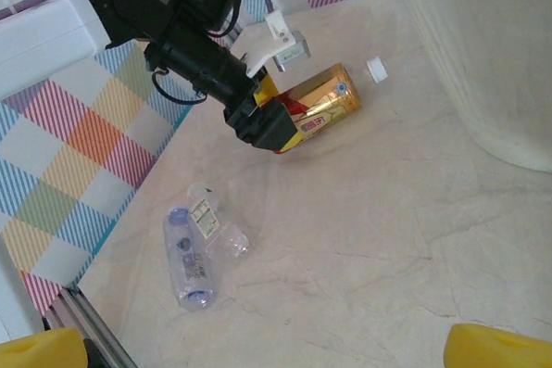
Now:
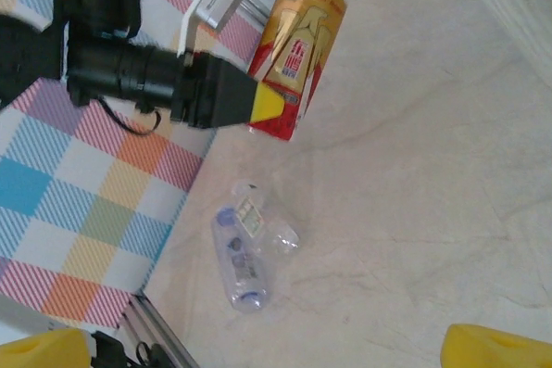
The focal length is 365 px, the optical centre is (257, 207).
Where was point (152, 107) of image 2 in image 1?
moved
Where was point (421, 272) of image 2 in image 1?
[358, 283]
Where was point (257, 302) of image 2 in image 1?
[202, 301]
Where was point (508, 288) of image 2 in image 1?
[427, 300]
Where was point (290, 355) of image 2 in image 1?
[230, 353]
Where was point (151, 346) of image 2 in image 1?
[83, 341]
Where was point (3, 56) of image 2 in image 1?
moved
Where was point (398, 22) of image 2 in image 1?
[358, 62]
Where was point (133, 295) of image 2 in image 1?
[65, 288]
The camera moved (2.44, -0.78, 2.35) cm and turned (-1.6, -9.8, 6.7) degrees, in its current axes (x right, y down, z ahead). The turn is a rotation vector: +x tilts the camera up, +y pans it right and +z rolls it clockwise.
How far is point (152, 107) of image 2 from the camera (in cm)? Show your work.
Match in image 1: it moved, so can't triangulate
Depth: about 34.7 cm
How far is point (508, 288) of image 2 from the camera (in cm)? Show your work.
Match in image 1: (427, 300)
Lens distortion: small
Corrected for the turn = (427, 300) rotated by (1.6, 9.8, -6.7) degrees = (519, 272)
Disparity in y = 272 - 288 = -16 px
Pixels from centre = 272 - 207 = 65 px
Depth = (focal length * move down - pixels from centre * move ahead) / disparity = (365 * (-0.78) - 65 * 2.35) / (-16) = (-284.7 - 152.75) / (-16) = -437.45 / (-16) = 27.3 cm
